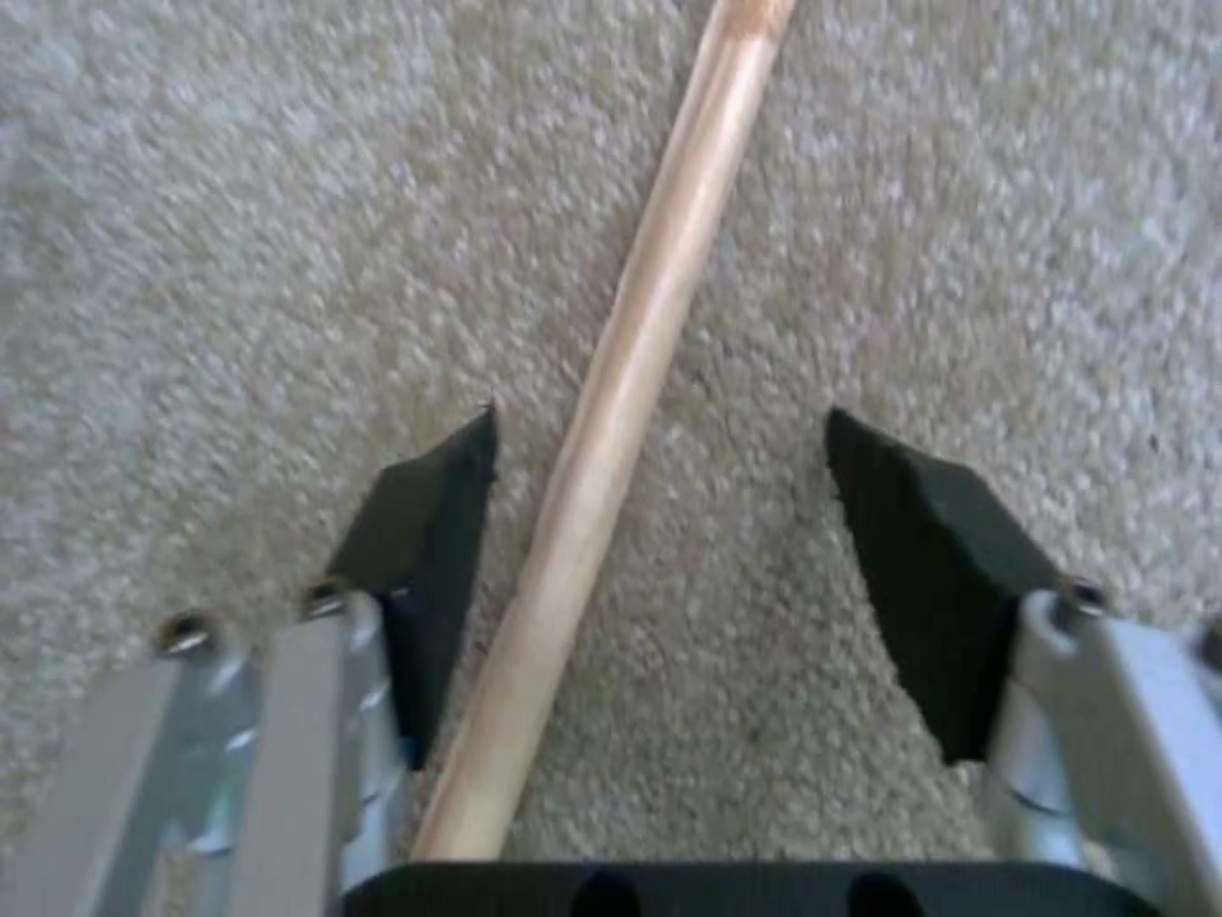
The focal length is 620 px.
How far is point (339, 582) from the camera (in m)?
0.08
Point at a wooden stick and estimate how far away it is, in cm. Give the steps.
Pixel: (490, 759)
Endpoints: (574, 419), (640, 442)
Apparent span = sqrt((640 - 574)^2 + (442 - 419)^2) = 70 px
True span ≈ 1.5 cm
Depth = focal length * true span / apparent span = 620 * 1.5 / 70 = 13.3 cm
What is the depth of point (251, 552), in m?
0.15
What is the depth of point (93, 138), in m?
0.17
